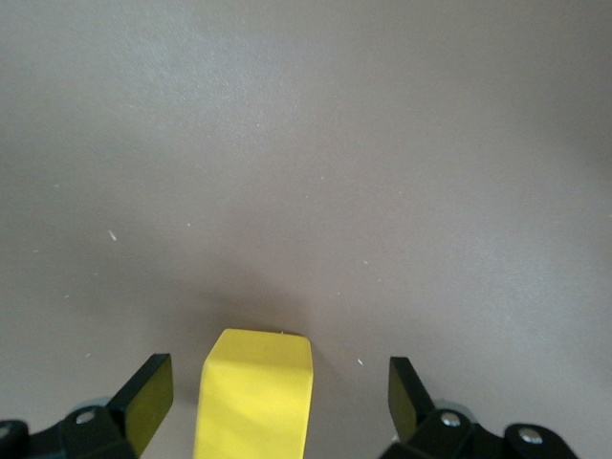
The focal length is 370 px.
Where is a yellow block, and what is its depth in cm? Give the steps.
Position in the image: (255, 386)
Edge pixels: (200, 392), (310, 402)
Size in the image = sqrt((310 - 200)^2 + (402 - 392)^2) = 110 px
Real size: about 4.7 cm
Distance = focal length * real size / size in the image = 370 * 4.7 / 110 = 15.8 cm
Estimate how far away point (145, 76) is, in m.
0.20
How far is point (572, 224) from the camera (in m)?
0.21
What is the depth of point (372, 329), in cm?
21.2
